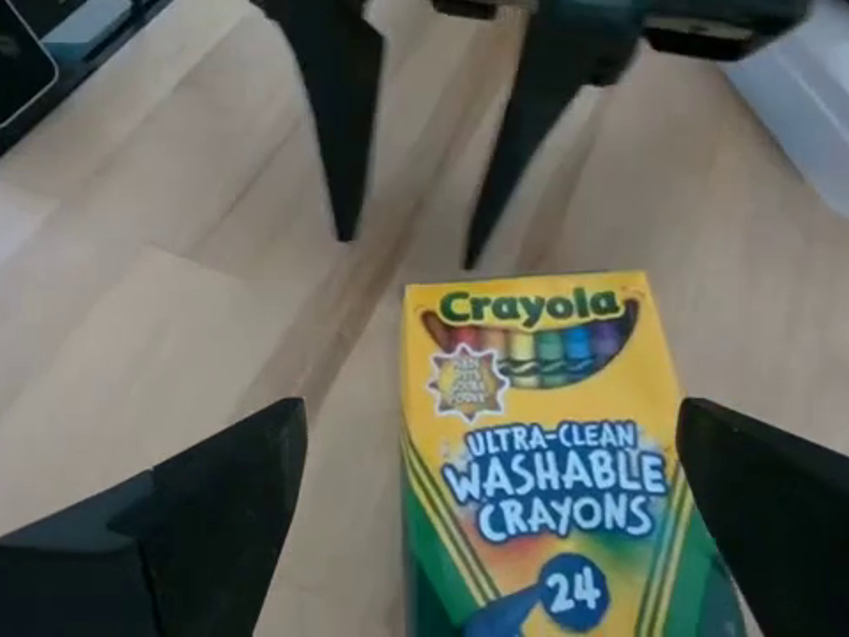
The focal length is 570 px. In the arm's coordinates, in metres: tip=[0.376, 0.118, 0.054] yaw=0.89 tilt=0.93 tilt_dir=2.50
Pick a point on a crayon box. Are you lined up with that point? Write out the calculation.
Crayon box: pixel (561, 547)
Spot straight below the gripper: (487, 474)
Error right in the picture ≈ 0.016 m
Error up in the picture ≈ -0.017 m
Picture right, in the arm's axes = (cos(yaw), sin(yaw)) = (cos(0.89), sin(0.89)) = (0.629, 0.777)
Picture up, in the arm's axes = (-sin(yaw), cos(yaw)) = (-0.777, 0.629)
Move = error right * picture right + error up * picture up = 0.016 * (0.629, 0.777) + (-0.017) * (-0.777, 0.629) = (0.023, 0.002) m
Target = tip + move = (0.376, 0.118) + (0.023, 0.002) = (0.399, 0.120) m
Distance to move = sqrt(0.023^2 + 0.002^2) = 0.023 m
Lined up (within 0.02 m)? 0.023 >= 0.02, so no
